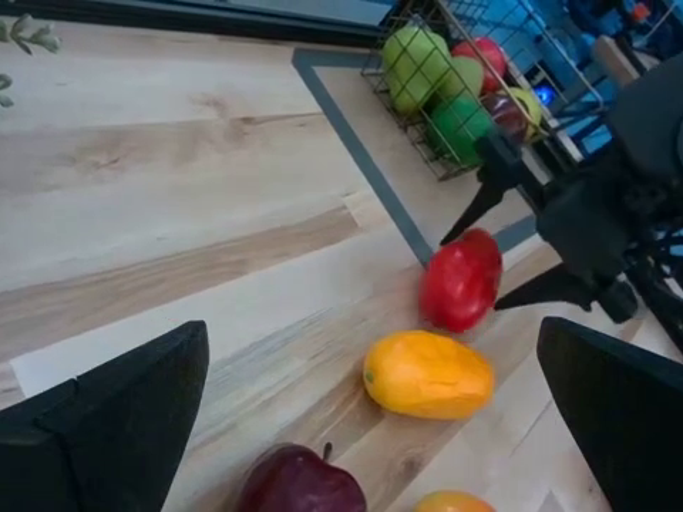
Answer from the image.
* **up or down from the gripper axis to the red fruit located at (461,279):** down
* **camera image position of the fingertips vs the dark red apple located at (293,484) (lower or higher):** higher
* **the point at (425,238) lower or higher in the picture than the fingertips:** higher
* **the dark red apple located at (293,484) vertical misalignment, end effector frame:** 11.3 cm down
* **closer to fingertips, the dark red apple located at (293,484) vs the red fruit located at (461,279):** dark red apple
